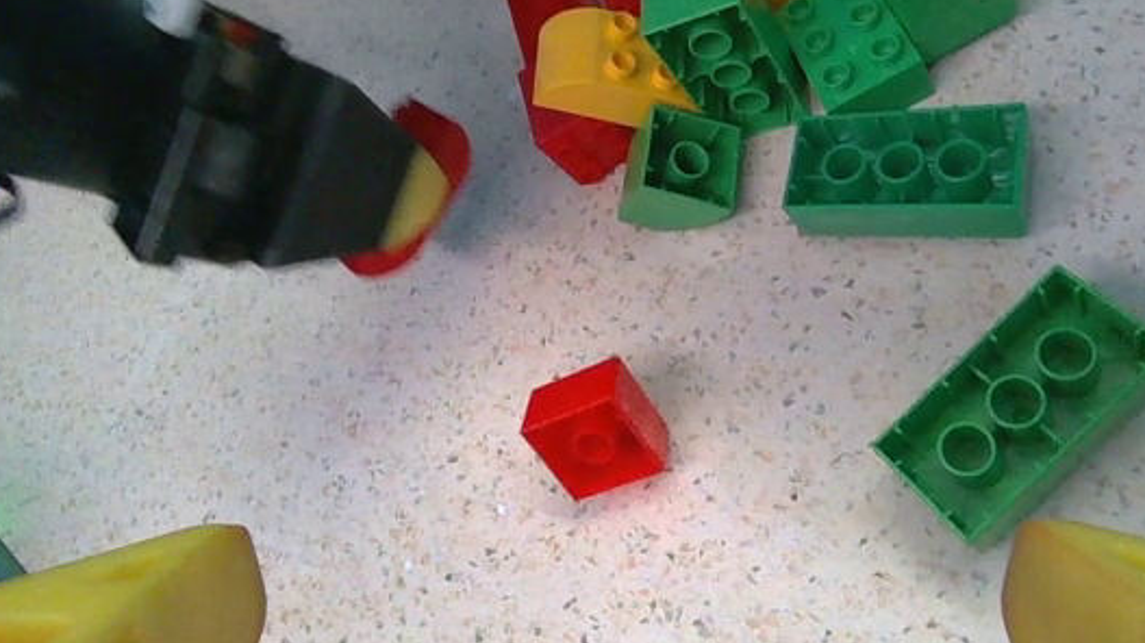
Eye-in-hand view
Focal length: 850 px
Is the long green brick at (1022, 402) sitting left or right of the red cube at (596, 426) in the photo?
right
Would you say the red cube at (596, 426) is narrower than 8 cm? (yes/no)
yes
